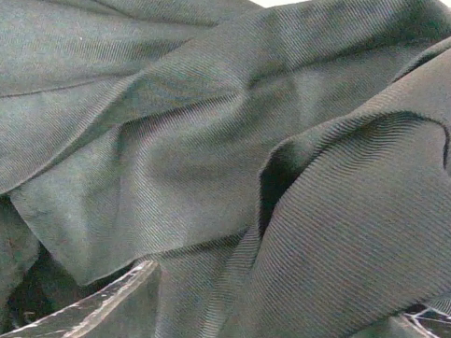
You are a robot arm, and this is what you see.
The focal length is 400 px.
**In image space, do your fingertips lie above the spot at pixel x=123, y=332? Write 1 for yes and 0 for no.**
1

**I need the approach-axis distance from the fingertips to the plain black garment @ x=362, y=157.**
~1.3 cm

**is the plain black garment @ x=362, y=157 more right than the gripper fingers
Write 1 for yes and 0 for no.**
1

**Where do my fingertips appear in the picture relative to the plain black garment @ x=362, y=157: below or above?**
below

